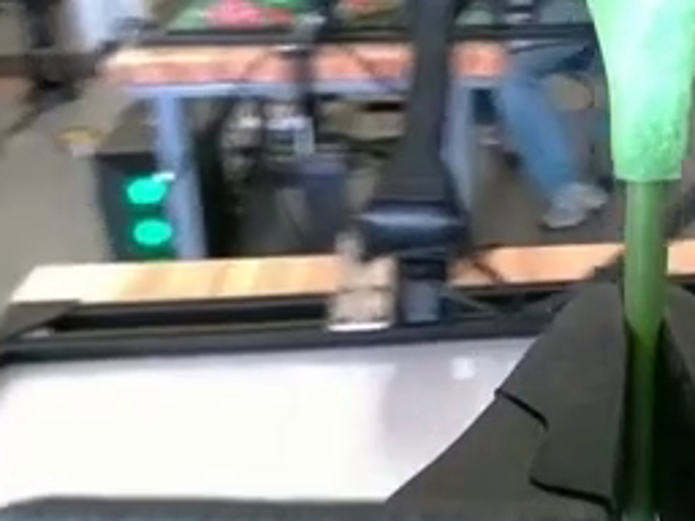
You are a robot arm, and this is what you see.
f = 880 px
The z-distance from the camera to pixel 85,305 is 912mm.
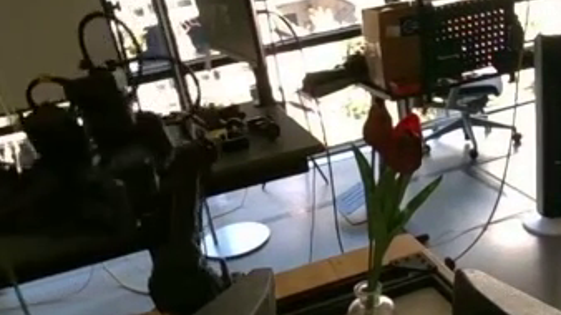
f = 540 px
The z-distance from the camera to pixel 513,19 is 2399mm.
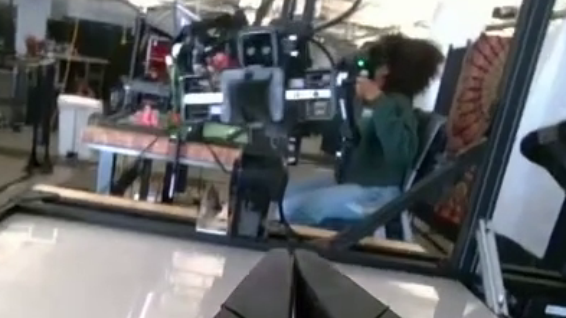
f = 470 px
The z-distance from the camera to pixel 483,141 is 744mm.
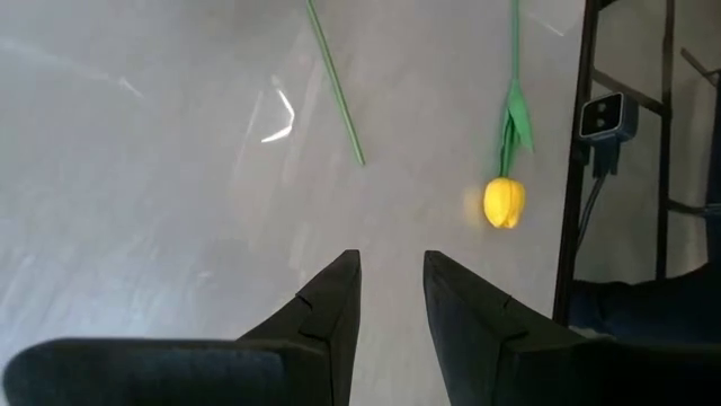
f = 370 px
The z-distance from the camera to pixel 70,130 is 240mm.
